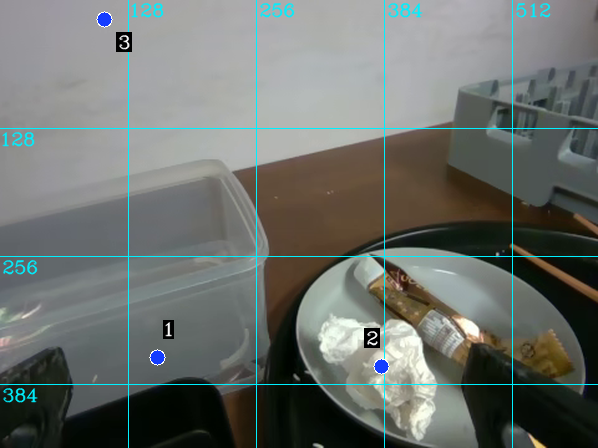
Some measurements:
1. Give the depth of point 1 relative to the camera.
9.9 inches
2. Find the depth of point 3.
18.9 inches
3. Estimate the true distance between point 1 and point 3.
17.1 inches
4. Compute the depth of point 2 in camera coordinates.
9.9 inches
